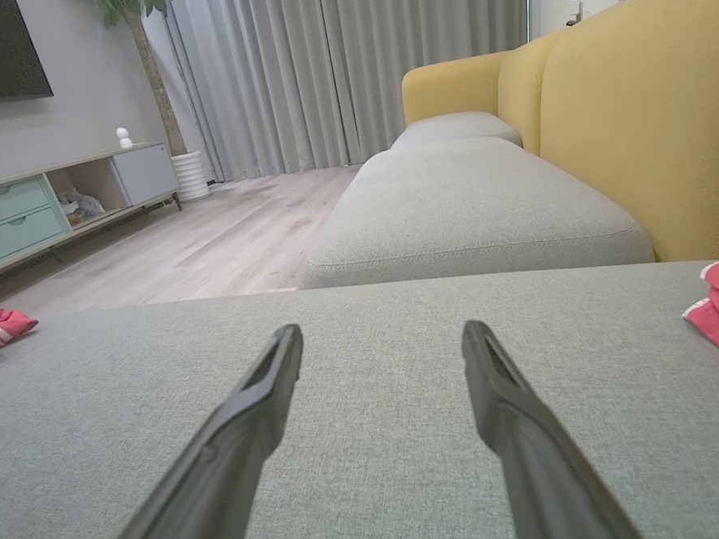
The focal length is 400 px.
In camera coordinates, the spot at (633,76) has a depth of 68.0cm.
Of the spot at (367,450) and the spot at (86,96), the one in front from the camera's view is the spot at (367,450).
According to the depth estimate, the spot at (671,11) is 57.5cm from the camera.
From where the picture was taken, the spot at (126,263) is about 207.7cm away.
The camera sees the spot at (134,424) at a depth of 27.3cm.
